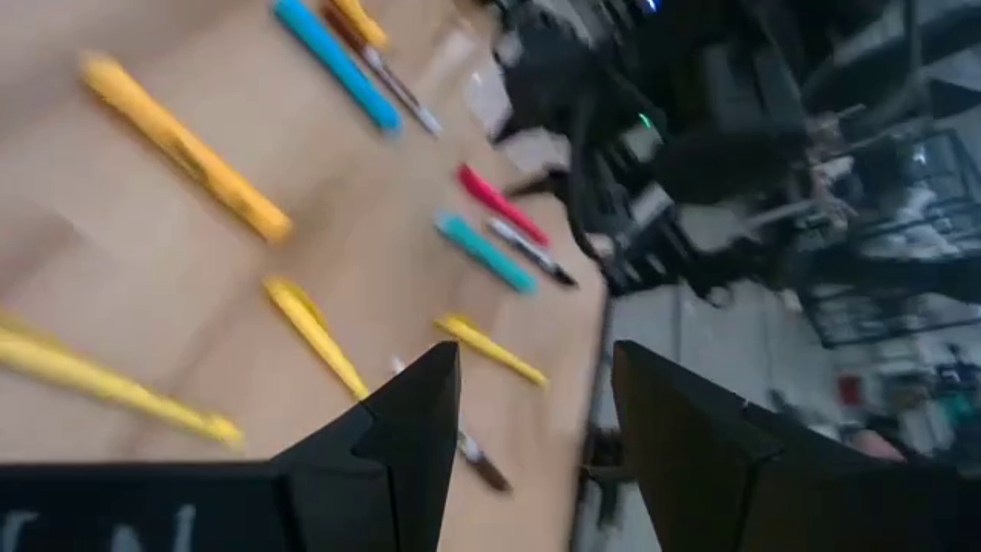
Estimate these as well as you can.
* **approach-axis distance from the fingertips to the yellow marker at (x=108, y=77):** 169 mm
* **finger alignment to the yellow marker at (x=108, y=77):** left 205 mm, then up 67 mm
* **left or right from the gripper to the yellow highlighter at (x=454, y=324):** left
* **jaw tips to the yellow highlighter at (x=454, y=324) forward along the approach axis:** 258 mm
